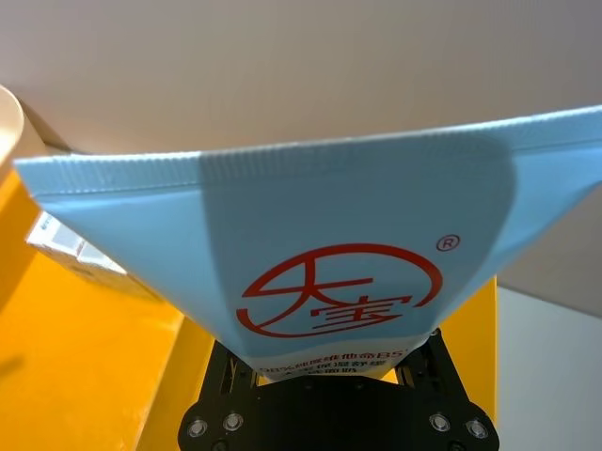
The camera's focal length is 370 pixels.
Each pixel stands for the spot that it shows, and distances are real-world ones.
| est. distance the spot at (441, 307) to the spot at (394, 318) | 1 cm. |
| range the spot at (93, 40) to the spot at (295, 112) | 14 cm. |
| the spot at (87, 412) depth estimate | 30 cm. |
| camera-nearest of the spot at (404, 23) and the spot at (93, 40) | The spot at (404, 23). |
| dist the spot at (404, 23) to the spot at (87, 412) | 35 cm. |
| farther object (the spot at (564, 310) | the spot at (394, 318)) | The spot at (564, 310). |
